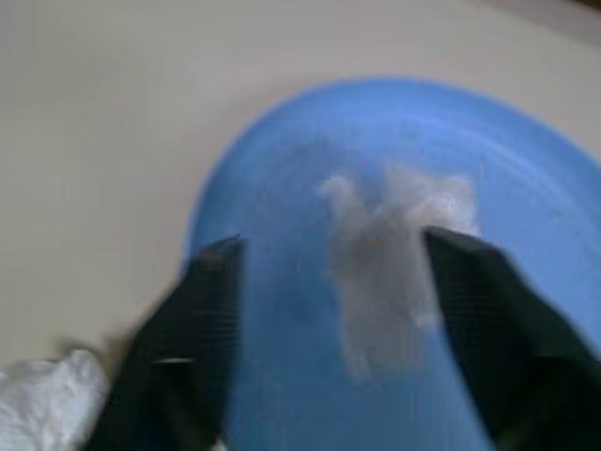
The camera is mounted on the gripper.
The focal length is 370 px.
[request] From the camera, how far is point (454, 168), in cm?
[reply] Approximately 20cm.
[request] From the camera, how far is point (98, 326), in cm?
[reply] Approximately 14cm.
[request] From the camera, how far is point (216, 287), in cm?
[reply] Approximately 7cm.
